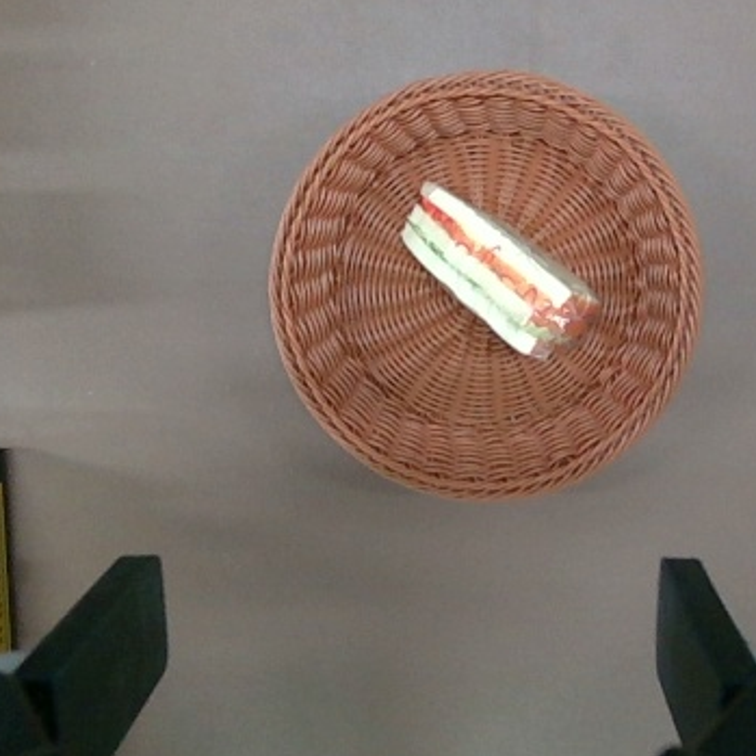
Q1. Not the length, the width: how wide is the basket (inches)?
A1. 11.5 in

